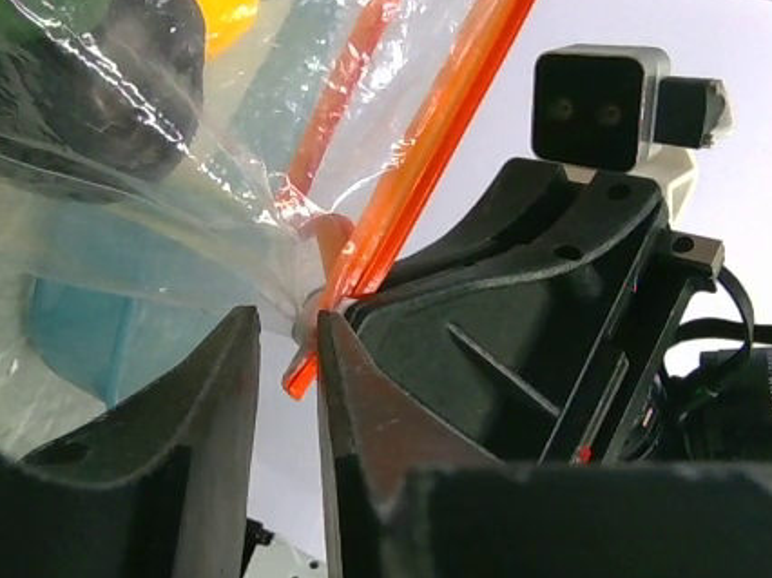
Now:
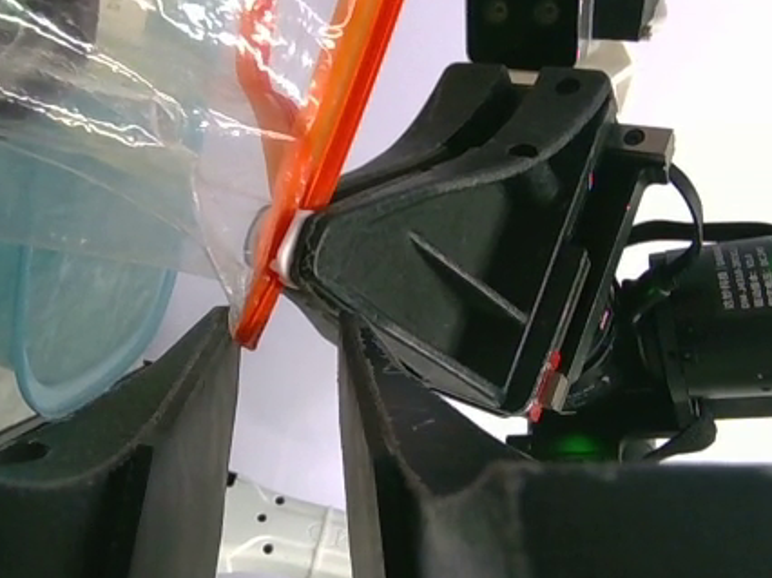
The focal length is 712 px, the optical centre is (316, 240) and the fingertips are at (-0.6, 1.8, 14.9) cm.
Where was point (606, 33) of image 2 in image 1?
[667, 138]
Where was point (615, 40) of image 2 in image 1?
[676, 146]
